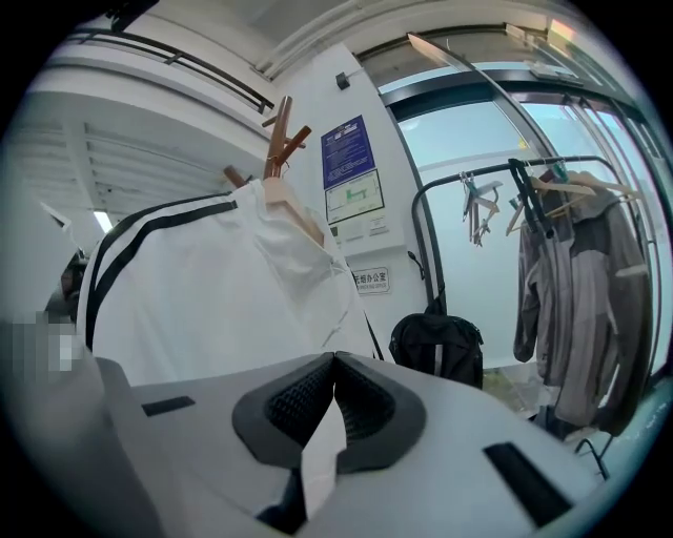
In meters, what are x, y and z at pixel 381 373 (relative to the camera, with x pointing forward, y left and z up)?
(0.072, -0.023, -0.052)

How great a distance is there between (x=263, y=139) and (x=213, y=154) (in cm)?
47.8

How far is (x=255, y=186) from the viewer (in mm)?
183

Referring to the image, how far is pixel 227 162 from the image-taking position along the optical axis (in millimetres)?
1089

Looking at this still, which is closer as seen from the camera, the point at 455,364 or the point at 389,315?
the point at 455,364

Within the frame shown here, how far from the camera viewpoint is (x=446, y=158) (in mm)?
794

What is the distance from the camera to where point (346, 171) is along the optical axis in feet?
2.412

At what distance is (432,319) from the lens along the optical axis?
44.3cm

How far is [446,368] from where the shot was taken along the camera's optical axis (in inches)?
13.54

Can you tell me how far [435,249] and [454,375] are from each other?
0.549 metres

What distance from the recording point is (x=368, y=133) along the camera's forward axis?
0.680m

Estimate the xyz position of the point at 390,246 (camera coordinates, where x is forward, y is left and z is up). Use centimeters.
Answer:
(60.1, -21.1, 10.3)

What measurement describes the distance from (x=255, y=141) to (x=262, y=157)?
17.8cm

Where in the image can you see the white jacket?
[209, 294]

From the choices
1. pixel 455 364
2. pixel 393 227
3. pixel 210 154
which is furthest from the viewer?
pixel 210 154

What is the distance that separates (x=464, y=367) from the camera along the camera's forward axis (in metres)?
0.307

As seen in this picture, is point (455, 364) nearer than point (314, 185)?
Yes

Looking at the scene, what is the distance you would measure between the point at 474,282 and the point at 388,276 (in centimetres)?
49.3
